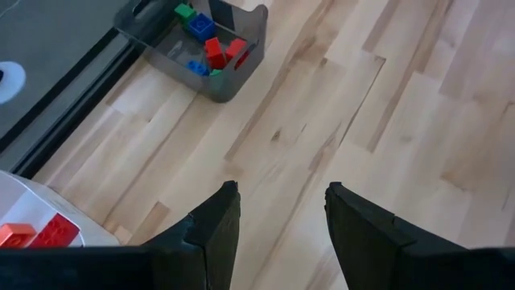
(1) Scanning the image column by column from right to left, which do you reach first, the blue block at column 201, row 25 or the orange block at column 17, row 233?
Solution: the blue block
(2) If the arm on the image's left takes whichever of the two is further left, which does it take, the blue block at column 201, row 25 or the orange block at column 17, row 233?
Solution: the orange block
